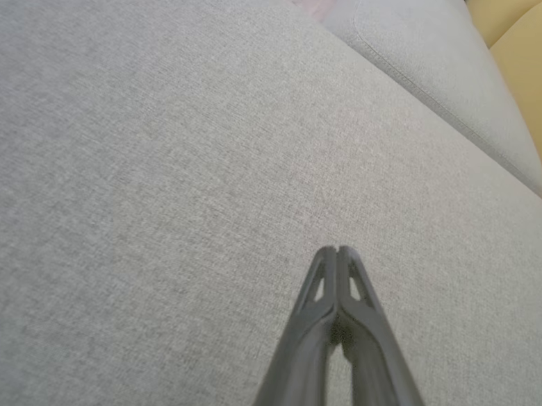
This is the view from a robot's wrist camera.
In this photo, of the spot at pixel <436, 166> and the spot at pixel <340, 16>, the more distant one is the spot at pixel <340, 16>.
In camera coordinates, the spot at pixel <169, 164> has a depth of 17.6 cm.
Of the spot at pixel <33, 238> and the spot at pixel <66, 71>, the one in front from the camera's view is the spot at pixel <33, 238>.
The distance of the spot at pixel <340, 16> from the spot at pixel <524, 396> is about 66.5 cm.
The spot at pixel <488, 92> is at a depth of 66.0 cm.
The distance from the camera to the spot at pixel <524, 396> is 18.1 cm.
